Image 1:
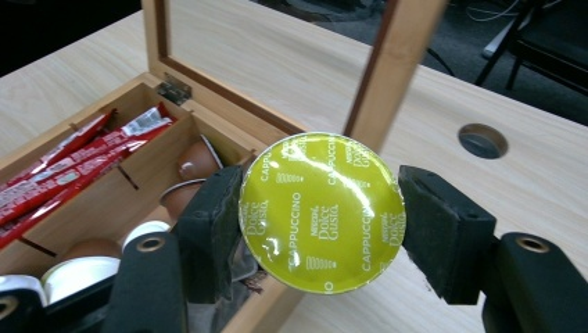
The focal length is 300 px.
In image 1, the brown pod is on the left.
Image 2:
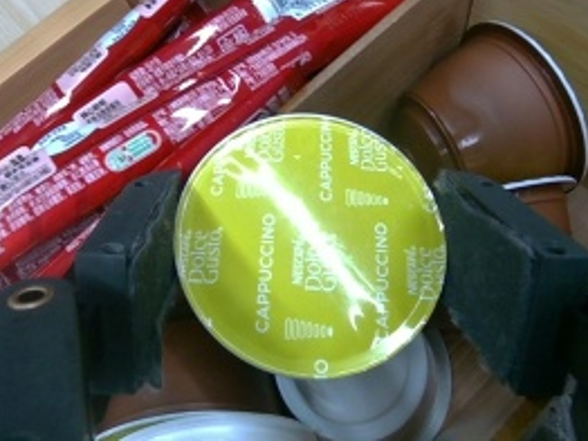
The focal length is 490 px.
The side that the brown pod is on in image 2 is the right.
